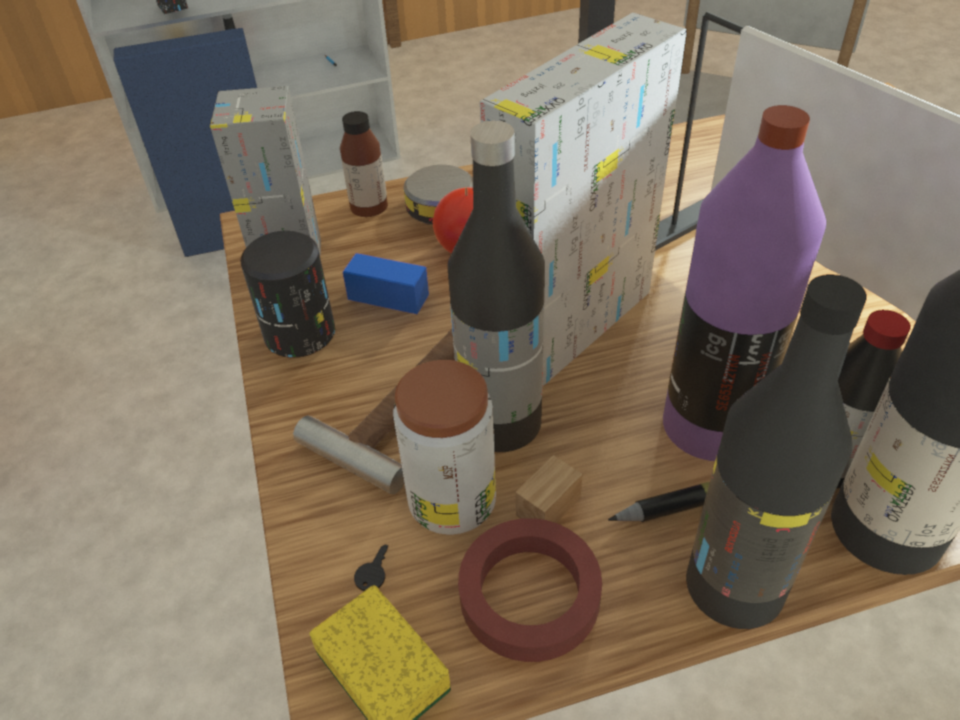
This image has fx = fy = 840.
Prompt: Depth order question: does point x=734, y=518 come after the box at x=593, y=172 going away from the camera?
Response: no

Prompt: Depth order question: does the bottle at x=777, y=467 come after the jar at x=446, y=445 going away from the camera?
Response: no

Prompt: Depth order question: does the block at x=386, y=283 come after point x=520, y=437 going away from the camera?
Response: yes

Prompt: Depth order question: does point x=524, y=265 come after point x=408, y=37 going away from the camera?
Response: no

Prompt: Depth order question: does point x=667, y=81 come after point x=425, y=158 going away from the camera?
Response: no

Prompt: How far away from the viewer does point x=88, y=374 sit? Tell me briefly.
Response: 2174 millimetres or so.

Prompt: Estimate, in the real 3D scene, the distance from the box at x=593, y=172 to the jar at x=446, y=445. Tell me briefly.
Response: They're about 260 millimetres apart.

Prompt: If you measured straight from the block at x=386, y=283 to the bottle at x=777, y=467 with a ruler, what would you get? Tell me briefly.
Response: Roughly 485 millimetres in a straight line.

